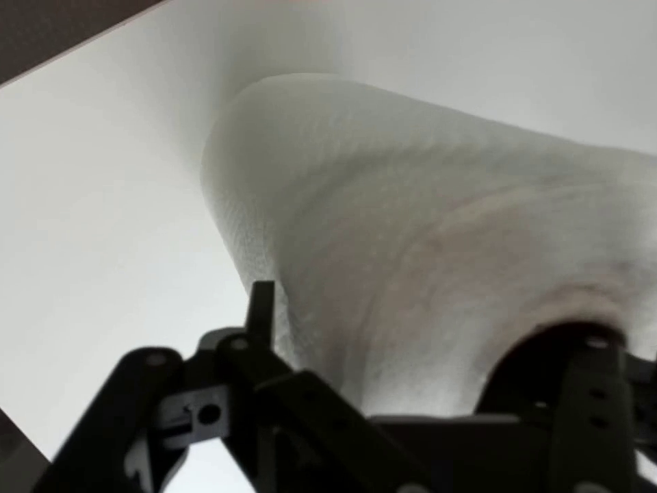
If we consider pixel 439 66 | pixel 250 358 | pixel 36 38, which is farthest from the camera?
pixel 36 38

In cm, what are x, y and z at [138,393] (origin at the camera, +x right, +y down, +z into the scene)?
(-3.8, 3.0, 9.8)

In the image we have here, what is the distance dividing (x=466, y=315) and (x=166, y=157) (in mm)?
313

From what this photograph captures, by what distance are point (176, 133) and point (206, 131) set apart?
23mm

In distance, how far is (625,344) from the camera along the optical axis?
13.9 cm

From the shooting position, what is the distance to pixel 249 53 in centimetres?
36.1

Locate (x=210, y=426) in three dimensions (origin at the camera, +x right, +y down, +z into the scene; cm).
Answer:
(-2.7, 4.2, 11.5)

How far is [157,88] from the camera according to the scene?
0.364 meters

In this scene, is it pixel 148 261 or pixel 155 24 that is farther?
pixel 148 261

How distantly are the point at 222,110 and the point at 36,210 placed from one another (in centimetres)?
17.3

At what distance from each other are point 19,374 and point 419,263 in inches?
18.38

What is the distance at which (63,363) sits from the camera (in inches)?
17.94

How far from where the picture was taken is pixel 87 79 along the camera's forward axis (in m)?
0.355

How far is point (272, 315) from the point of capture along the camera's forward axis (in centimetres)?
13.7

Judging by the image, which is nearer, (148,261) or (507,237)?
(507,237)

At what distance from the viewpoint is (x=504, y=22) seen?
0.373 m

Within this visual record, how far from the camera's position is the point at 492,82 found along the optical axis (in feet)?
1.281

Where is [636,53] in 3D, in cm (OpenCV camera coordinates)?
(22.8, -14.4, 39.4)

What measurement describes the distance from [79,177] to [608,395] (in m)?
0.389

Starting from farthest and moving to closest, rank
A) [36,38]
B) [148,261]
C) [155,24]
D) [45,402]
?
[36,38] → [45,402] → [148,261] → [155,24]

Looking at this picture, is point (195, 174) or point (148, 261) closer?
point (195, 174)

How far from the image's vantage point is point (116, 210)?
15.74 inches

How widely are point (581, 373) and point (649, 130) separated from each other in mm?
397
